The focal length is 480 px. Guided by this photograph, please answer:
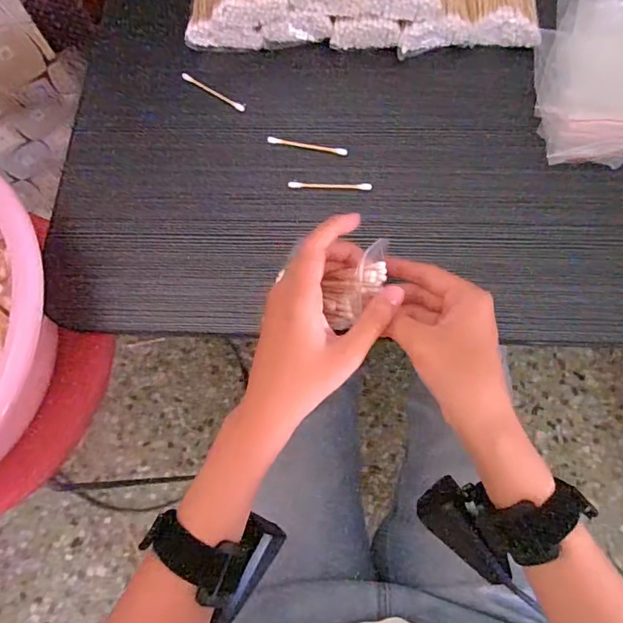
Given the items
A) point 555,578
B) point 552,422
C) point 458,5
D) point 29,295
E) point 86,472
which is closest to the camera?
point 555,578

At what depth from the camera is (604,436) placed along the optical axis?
2.491ft

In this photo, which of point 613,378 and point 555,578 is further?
point 613,378

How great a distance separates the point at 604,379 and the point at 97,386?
0.774 meters

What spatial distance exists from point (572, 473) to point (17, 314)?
786 mm

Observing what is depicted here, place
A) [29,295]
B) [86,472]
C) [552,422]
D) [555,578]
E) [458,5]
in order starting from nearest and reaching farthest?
[555,578]
[29,295]
[458,5]
[552,422]
[86,472]

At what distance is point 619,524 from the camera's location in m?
0.715

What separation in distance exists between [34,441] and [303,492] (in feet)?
0.787

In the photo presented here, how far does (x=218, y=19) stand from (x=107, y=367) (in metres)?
0.326

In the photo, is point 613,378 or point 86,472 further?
point 86,472

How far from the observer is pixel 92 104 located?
0.441 meters

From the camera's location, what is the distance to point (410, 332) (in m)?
0.306

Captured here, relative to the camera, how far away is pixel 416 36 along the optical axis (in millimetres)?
419

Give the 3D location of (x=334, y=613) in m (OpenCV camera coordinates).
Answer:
(0.021, 0.246, 0.391)

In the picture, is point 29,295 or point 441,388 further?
point 29,295

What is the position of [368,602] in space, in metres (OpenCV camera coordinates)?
(0.049, 0.238, 0.392)

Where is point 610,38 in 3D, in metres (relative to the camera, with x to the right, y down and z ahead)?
(0.254, -0.230, 0.385)

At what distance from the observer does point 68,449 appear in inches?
17.75

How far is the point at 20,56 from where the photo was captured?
1.805 feet

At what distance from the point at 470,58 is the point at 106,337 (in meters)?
0.425

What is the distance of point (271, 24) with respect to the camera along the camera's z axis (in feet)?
1.407

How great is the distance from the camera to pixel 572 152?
368 mm

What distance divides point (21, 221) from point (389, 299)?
27.8 centimetres
